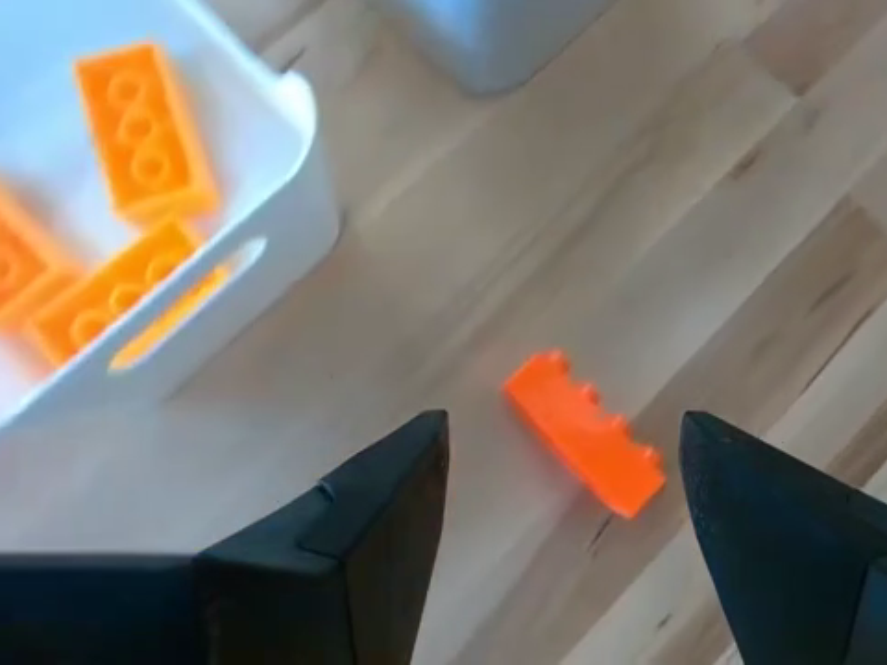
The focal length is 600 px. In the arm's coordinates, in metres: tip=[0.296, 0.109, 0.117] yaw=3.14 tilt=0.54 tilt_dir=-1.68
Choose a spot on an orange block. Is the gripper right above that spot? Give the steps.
Orange block: at (608, 460)
Spot straight below the gripper: (526, 446)
Error right in the image: about 0.027 m
Error up in the image: about -0.006 m
Image right, in the arm's axes = (cos(yaw), sin(yaw)) = (cos(3.14), sin(3.14)) = (-1.000, 0.002)
Image up, in the arm's axes = (-sin(yaw), cos(yaw)) = (-0.002, -1.000)
Move = error right * image right + error up * image up = 0.027 * (-1.000, 0.002) + (-0.006) * (-0.002, -1.000) = (-0.027, 0.006) m
Goal = tip + move = (0.296, 0.109) + (-0.027, 0.006) = (0.269, 0.115) m
Length of the move = sqrt((-0.027)^2 + 0.006^2) = 0.028 m
Lined up (within 0.02 m)? 0.028 >= 0.02, so no
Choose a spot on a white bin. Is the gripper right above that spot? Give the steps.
White bin: at (4, 45)
Spot straight below the gripper: (526, 446)
Error right in the image: about -0.216 m
Error up in the image: about 0.164 m
Image right, in the arm's axes = (cos(yaw), sin(yaw)) = (cos(3.14), sin(3.14)) = (-1.000, 0.002)
Image up, in the arm's axes = (-sin(yaw), cos(yaw)) = (-0.002, -1.000)
Move = error right * image right + error up * image up = -0.216 * (-1.000, 0.002) + 0.164 * (-0.002, -1.000) = (0.216, -0.164) m
Goal = tip + move = (0.296, 0.109) + (0.216, -0.164) = (0.512, -0.055) m
Length of the move = sqrt(0.216^2 + (-0.164)^2) = 0.271 m
Lined up (within 0.02 m)? 0.271 >= 0.02, so no
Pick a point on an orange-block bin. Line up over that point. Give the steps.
Orange-block bin: at (4, 268)
Spot straight below the gripper: (526, 446)
Error right in the image: about -0.193 m
Error up in the image: about 0.064 m
Image right, in the arm's axes = (cos(yaw), sin(yaw)) = (cos(3.14), sin(3.14)) = (-1.000, 0.002)
Image up, in the arm's axes = (-sin(yaw), cos(yaw)) = (-0.002, -1.000)
Move = error right * image right + error up * image up = -0.193 * (-1.000, 0.002) + 0.064 * (-0.002, -1.000) = (0.193, -0.064) m
Goal = tip + move = (0.296, 0.109) + (0.193, -0.064) = (0.489, 0.045) m
Length of the move = sqrt(0.193^2 + (-0.064)^2) = 0.203 m
Already lined up (within 0.02 m)? 0.203 >= 0.02, so no
